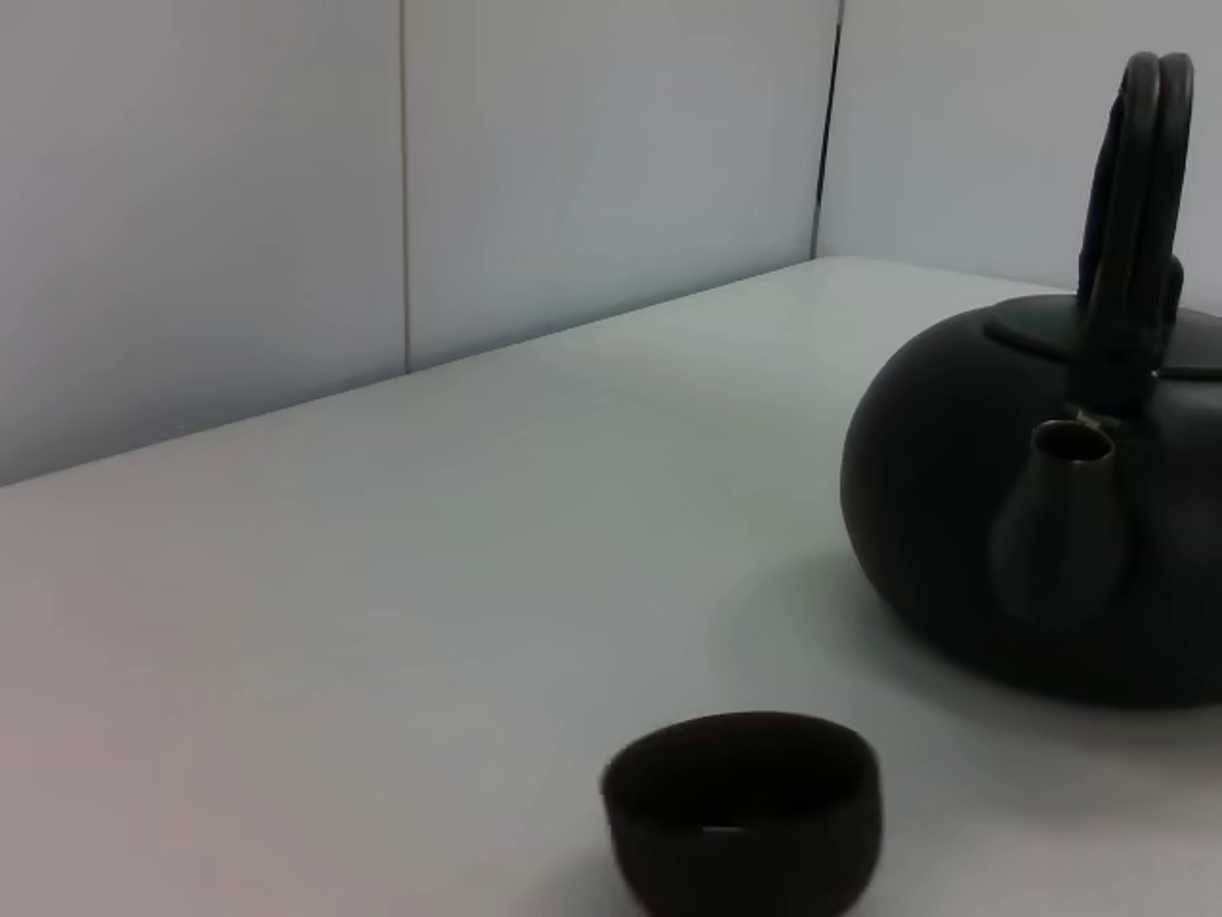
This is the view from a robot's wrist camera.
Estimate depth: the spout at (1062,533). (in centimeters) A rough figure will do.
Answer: 23 cm
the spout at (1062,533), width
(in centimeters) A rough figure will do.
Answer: 3 cm
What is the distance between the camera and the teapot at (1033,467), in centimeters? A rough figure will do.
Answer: 22 cm
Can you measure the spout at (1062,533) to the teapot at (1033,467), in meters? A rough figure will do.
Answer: 0.02 m
